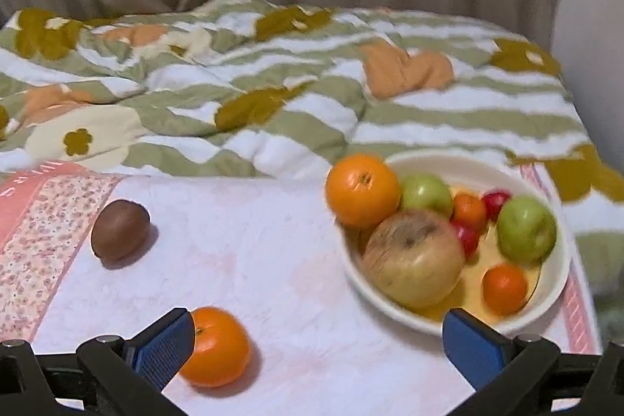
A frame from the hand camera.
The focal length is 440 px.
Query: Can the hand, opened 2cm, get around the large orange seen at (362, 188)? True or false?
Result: False
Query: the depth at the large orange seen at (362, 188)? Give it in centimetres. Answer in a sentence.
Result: In camera coordinates, the large orange seen at (362, 188) has a depth of 32.2cm.
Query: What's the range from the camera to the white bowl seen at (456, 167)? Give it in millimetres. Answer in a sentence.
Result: The white bowl seen at (456, 167) is at a depth of 409mm.
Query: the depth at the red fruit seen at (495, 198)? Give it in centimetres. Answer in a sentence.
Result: The red fruit seen at (495, 198) lies at roughly 36.8cm from the camera.
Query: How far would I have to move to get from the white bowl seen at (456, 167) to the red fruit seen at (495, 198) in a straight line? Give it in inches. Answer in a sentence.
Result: In the real scene, the white bowl seen at (456, 167) and the red fruit seen at (495, 198) are separated by 2.2in, point to point.
